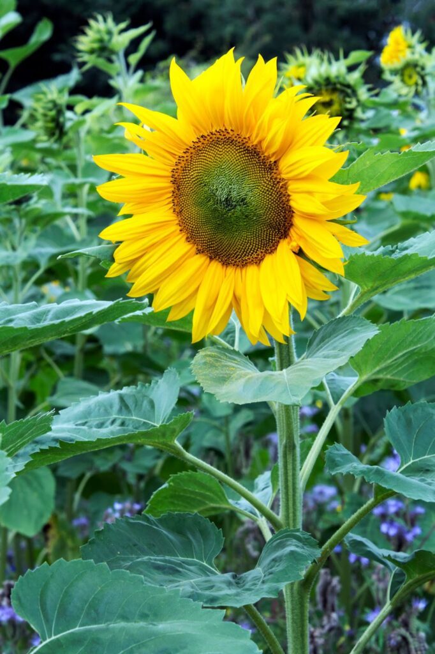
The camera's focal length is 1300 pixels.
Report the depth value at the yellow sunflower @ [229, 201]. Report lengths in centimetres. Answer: Estimated at 86.3 centimeters.
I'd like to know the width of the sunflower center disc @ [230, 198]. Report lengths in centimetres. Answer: roughly 9.2 centimeters
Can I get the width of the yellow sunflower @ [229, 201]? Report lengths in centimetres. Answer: I'd say 19.1 centimeters.
